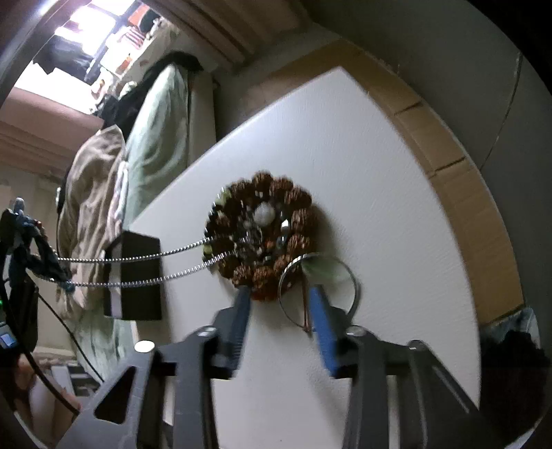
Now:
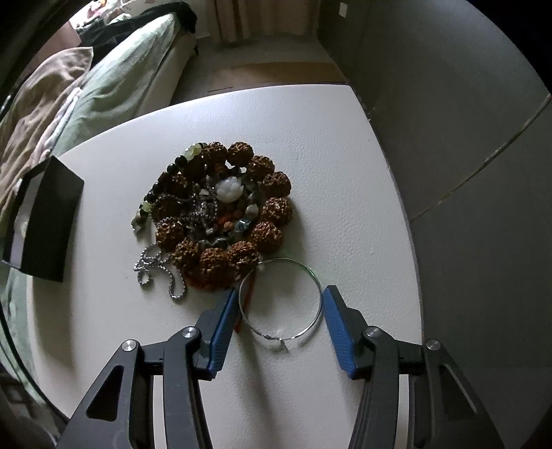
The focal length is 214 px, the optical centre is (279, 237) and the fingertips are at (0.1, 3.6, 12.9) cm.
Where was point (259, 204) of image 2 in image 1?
[289, 219]
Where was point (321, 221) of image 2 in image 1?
[346, 216]
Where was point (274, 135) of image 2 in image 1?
[289, 151]
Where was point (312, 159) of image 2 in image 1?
[327, 160]
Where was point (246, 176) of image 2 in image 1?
[273, 198]
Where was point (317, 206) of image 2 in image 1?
[340, 203]
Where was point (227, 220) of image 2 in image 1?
[269, 240]
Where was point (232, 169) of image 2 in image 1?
[262, 196]
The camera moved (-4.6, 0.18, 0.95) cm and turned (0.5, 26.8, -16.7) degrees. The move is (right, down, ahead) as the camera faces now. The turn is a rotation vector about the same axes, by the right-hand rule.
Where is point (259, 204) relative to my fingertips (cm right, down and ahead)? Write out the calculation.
In image 1: (289, 219)
Lens distortion: small
Without the rotation = (289, 219) rotated by (-0.5, -26.8, 16.7) degrees = (190, 208)
Shift in x = 190 - 259 = -69 px
Pixels from centre = 190 - 279 = -89 px
Depth = (focal length × move right - pixels from centre × move ahead) / shift = (214 × (-4.6) - (-89) × 0.95) / (-69) = (-984.4 - (-84.55)) / (-69) = -899.85 / (-69) = 13.0 cm
Right of the camera = (x - centre x) × depth / focal length = (259 - 279) × 13.0 / 214 = -1.2 cm
Down from the camera = (y - centre y) × depth / focal length = (204 - 237) × 13.0 / 214 = -2.0 cm
From the fingertips = (right, down, depth) - fingertips = (-1.2, -2.0, 13.0) - (0.1, 3.6, 12.9) = (-1.3, -5.6, 0.1) cm
Would closing now pinch that exact spot? no
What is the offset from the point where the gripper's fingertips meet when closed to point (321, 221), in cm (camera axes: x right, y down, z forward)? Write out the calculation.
In image 1: (346, 216)
Lens distortion: small
Without the rotation = (346, 216) rotated by (-0.5, -26.8, 16.7) degrees = (248, 224)
Shift in x = 248 - 321 = -73 px
Pixels from centre = 248 - 279 = -31 px
Depth = (focal length × move right - pixels from centre × move ahead) / shift = (214 × (-4.6) - (-31) × 0.95) / (-73) = (-984.4 - (-29.45)) / (-73) = -954.95 / (-73) = 13.1 cm
Right of the camera = (x - centre x) × depth / focal length = (321 - 279) × 13.1 / 214 = 2.6 cm
Down from the camera = (y - centre y) × depth / focal length = (221 - 237) × 13.1 / 214 = -1.0 cm
From the fingertips = (right, down, depth) - fingertips = (2.6, -1.0, 13.1) - (0.1, 3.6, 12.9) = (2.5, -4.6, 0.2) cm
Would closing now pinch that exact spot? no
